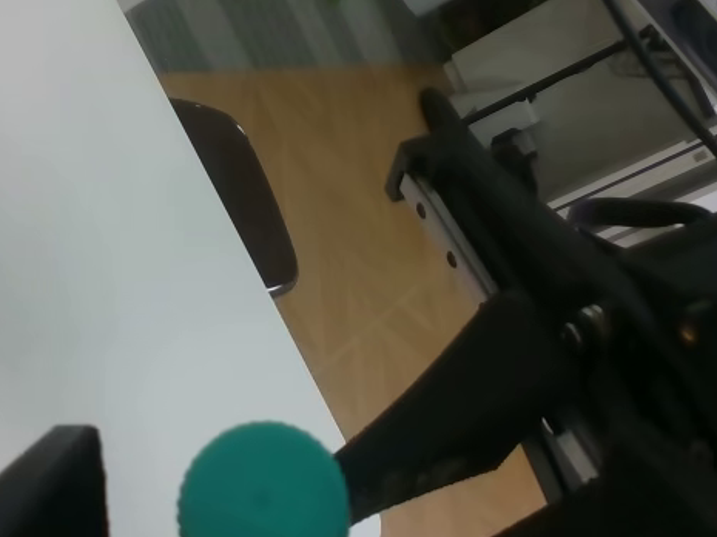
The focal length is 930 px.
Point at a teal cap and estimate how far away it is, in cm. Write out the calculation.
Location: (264, 496)
Edges: (179, 516), (349, 516)
Size in the image = 349 - 179 = 170 px
Physical size ~ 2.1 cm
Depth = focal length * physical size / size in the image = 930 * 2.1 / 170 = 11.5 cm
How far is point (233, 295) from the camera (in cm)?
57.8
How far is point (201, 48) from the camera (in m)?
2.358
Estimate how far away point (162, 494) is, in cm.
45.5
